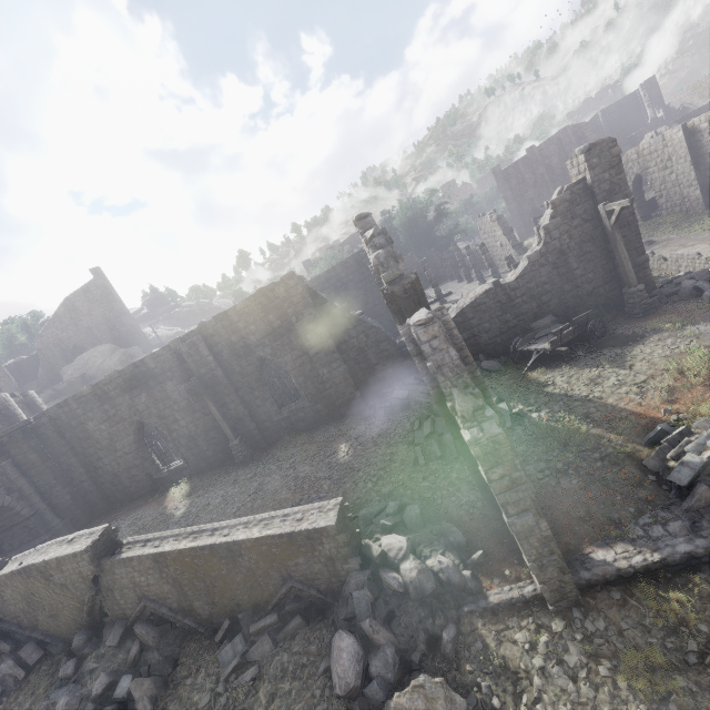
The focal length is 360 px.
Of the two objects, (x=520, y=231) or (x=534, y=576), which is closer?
(x=534, y=576)

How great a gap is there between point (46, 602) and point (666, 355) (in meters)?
19.2

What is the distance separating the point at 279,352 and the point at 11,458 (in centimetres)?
1415

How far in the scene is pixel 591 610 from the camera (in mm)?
6395

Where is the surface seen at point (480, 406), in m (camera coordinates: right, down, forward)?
(2.24, 0.92, 6.32)

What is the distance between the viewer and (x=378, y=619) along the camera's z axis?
7426mm

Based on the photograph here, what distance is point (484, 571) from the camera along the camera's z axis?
7668mm

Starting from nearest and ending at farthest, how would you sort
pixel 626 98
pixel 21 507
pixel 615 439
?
pixel 615 439 < pixel 21 507 < pixel 626 98

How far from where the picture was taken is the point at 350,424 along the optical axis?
52.4ft

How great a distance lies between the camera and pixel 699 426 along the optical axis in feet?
26.6

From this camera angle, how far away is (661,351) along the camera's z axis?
36.9 feet

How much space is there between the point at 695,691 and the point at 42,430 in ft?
82.4

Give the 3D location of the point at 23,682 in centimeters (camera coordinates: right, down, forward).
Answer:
(-885, 876, 948)

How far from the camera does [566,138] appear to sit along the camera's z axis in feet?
158

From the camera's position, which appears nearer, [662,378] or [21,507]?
[662,378]

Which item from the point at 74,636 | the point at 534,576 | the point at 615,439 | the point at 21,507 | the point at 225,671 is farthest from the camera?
the point at 21,507

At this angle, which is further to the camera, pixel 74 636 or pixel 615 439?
pixel 74 636

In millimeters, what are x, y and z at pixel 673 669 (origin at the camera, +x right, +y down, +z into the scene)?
(4882, 4814, 5434)

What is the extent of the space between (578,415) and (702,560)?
4263 mm

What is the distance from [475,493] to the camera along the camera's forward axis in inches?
370

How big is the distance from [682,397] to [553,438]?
11.1 ft

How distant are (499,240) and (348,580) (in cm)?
2702

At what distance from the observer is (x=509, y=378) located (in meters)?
14.1
